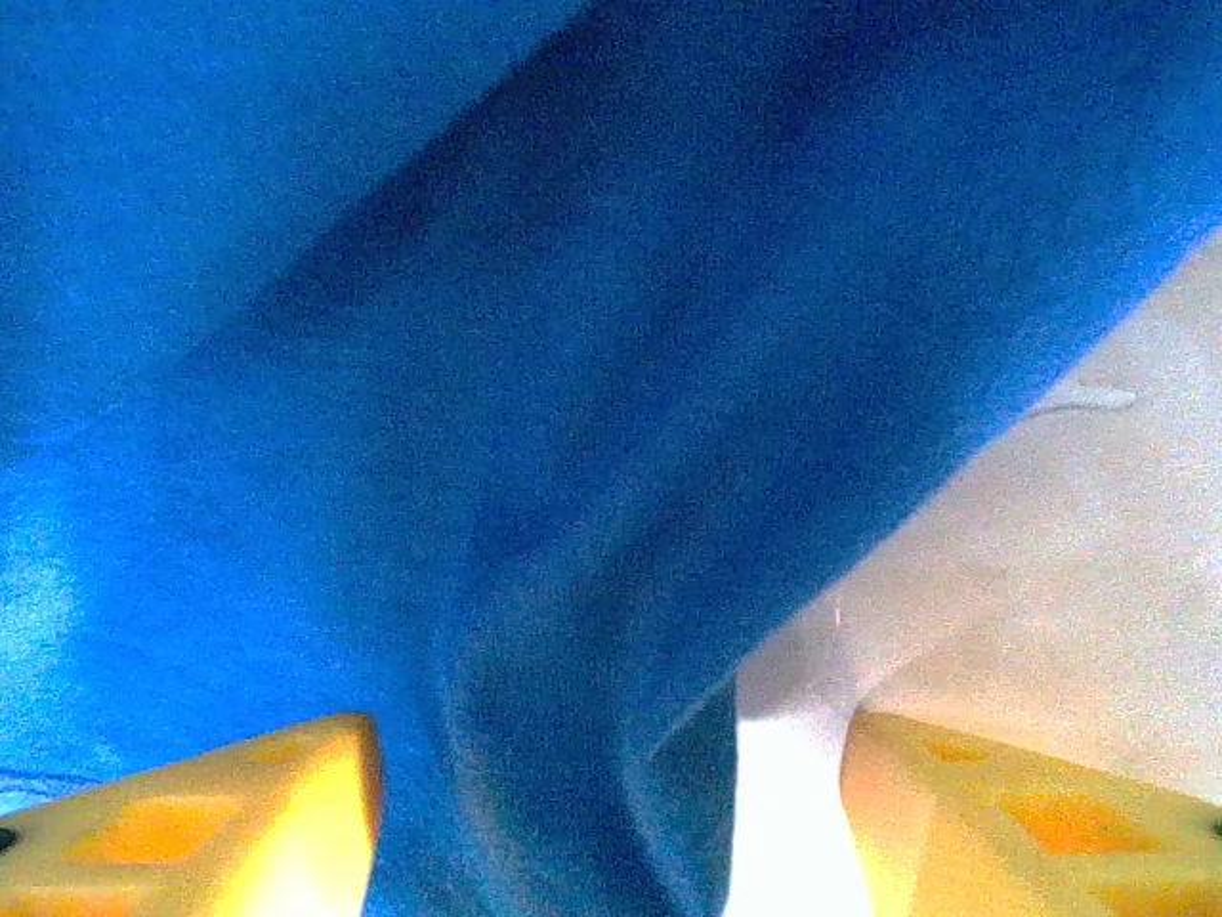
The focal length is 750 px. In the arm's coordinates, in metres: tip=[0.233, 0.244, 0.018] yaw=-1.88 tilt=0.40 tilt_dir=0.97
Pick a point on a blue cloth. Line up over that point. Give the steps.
Blue cloth: at (489, 472)
Where the gripper would land: (623, 739)
Offset right in the picture ≈ -0.020 m
Offset up in the picture ≈ 0.033 m
Picture right, in the arm's axes = (cos(yaw), sin(yaw)) = (cos(-1.88), sin(-1.88)) = (-0.304, -0.953)
Picture up, in the arm's axes = (-sin(yaw), cos(yaw)) = (0.953, -0.304)
Move = offset right * picture right + offset up * picture up = -0.020 * (-0.304, -0.953) + 0.033 * (0.953, -0.304) = (0.038, 0.009) m
Target = tip + move = (0.233, 0.244) + (0.038, 0.009) = (0.271, 0.253) m
Length of the move = sqrt(0.038^2 + 0.009^2) = 0.039 m
Already lined up (within 0.02 m)? 0.039 >= 0.02, so no
